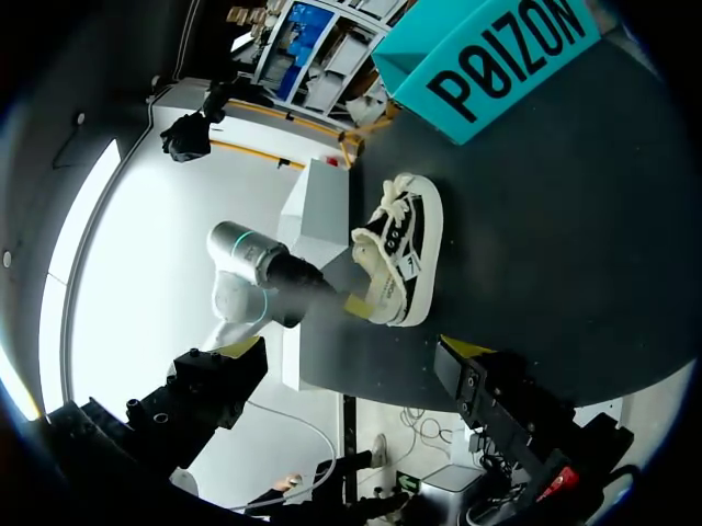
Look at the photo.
Cutting a taut straight cable from the camera to each object, which object, the shoe near (378, 452) or the sneaker near (396, 247), gets the longer cable?
A. the shoe
B. the sneaker
Answer:
A. the shoe
A shout from the camera bounces off each object. Which of the shoe near (378, 452) or the sneaker near (396, 247) sends its echo back quicker?
A. the shoe
B. the sneaker
Answer:
B. the sneaker
